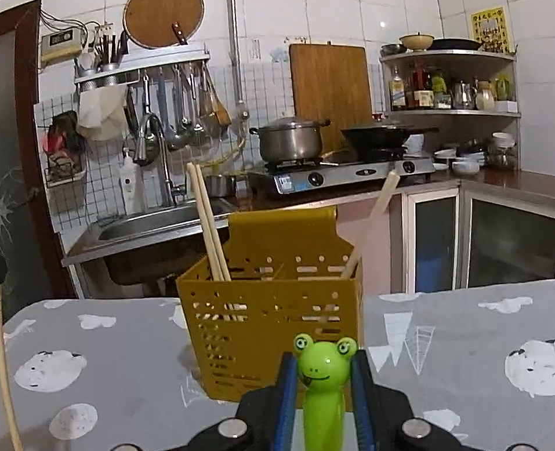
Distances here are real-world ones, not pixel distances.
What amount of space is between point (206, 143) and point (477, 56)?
1.416 m

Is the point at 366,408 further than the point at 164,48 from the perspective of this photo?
No

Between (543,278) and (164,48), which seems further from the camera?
(164,48)

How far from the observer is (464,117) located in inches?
71.26

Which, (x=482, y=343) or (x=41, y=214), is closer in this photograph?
(x=482, y=343)

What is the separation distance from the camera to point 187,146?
150.3cm

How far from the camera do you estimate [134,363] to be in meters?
0.388

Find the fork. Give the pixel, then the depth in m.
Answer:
[324,444], 0.102 m

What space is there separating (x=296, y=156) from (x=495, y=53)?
123.0cm

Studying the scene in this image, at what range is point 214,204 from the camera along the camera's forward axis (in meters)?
1.378

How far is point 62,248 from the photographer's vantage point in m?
1.445

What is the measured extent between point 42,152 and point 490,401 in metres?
1.735

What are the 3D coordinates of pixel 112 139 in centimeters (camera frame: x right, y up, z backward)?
(-73.5, 39.2, -144.2)

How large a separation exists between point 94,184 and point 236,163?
66.2cm

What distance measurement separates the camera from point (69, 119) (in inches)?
49.67

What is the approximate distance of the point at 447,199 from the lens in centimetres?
139.3

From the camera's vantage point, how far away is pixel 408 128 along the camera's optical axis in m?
1.374

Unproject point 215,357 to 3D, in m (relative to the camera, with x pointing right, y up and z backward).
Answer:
(-0.059, -0.119, -0.308)
